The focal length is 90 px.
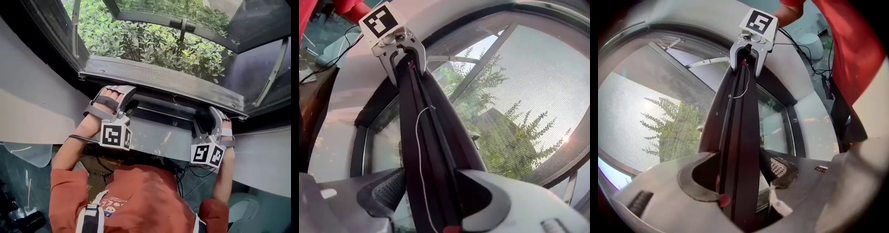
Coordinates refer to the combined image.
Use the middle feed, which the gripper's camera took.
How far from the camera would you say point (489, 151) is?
15.66 inches

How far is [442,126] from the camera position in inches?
4.64

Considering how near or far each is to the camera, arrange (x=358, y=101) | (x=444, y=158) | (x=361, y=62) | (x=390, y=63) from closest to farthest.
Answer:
(x=444, y=158) → (x=390, y=63) → (x=361, y=62) → (x=358, y=101)

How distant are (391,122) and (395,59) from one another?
0.486 m

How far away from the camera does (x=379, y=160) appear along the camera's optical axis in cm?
52.9

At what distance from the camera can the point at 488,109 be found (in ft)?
1.504

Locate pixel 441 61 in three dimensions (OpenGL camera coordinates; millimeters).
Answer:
(-9, 292, -439)

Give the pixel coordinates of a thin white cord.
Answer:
(420, 168)

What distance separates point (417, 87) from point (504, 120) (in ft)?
1.358

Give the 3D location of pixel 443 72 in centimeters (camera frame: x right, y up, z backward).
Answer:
(-0.3, 26.0, -49.7)

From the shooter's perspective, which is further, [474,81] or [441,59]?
[474,81]

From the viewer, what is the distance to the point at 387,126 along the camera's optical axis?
663mm

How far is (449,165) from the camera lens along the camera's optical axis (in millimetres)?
93

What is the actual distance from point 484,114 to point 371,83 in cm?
65.2

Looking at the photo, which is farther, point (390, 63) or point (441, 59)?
point (441, 59)

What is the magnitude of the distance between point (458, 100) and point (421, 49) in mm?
453

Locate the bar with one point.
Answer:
[430, 151]

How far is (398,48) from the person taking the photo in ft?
0.558

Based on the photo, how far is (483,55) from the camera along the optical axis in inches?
18.82
